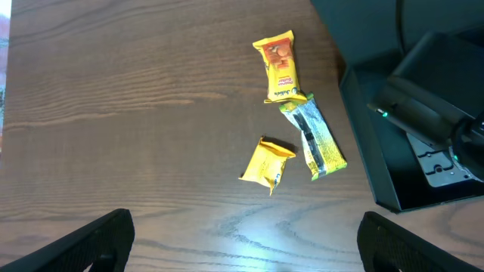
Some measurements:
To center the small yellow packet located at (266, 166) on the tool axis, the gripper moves 3.3 cm to the right and 12.7 cm down.
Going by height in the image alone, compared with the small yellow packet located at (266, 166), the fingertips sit lower.
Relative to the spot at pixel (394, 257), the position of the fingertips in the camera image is higher.
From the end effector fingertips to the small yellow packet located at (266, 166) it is 26.8 cm.
